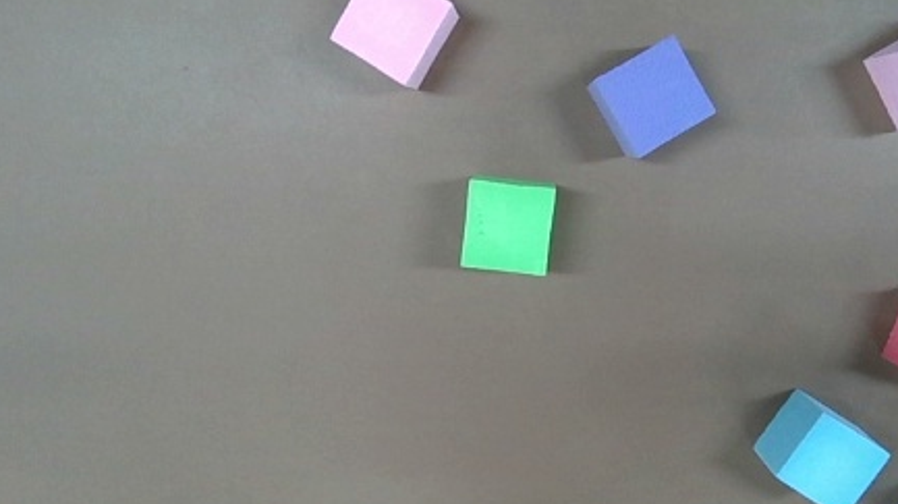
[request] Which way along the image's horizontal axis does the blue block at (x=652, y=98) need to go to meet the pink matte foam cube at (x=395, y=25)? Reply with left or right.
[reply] Left.
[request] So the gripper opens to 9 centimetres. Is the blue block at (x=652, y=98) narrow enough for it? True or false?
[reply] True.
